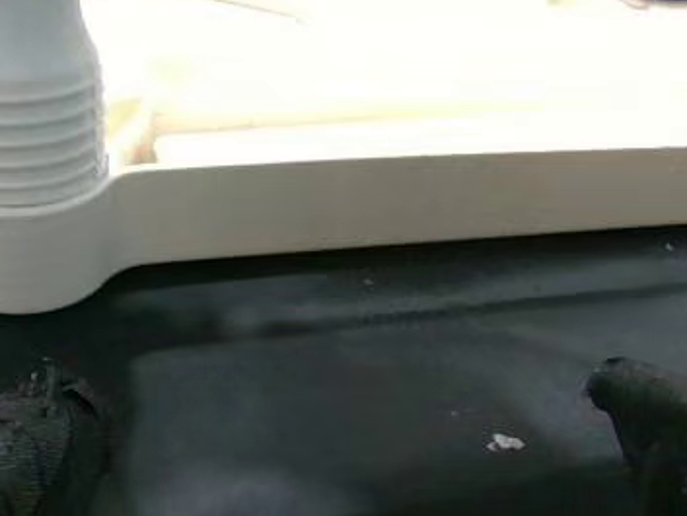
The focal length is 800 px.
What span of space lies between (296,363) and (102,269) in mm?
63

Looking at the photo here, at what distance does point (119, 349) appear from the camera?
0.682ft

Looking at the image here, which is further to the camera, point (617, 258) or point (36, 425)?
point (617, 258)

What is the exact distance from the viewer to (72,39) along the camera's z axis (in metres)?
0.200

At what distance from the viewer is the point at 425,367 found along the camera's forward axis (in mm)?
224

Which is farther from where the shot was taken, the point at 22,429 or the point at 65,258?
the point at 65,258

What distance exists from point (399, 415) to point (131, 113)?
13.0 centimetres

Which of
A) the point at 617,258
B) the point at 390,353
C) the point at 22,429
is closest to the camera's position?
the point at 22,429

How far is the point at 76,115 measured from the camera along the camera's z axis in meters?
0.207

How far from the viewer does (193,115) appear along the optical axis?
0.280 metres

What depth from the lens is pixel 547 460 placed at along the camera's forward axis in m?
0.204

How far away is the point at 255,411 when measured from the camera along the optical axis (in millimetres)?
199

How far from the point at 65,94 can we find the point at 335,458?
0.375 feet

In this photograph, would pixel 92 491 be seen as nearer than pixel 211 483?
Yes

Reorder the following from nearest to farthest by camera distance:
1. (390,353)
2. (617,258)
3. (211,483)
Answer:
(211,483) → (390,353) → (617,258)

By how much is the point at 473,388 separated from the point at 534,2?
12.99 inches

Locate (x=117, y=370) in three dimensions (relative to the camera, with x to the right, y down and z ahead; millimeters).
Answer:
(-59, 29, 202)

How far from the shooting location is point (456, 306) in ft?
0.817

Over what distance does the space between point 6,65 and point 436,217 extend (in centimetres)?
14.3

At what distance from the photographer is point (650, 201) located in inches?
12.12

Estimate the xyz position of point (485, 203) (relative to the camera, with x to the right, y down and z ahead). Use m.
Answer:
(0.048, -0.018, 0.278)

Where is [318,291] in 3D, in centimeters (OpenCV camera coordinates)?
(-0.8, 1.0, 24.3)

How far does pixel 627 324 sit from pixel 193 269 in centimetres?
13.9
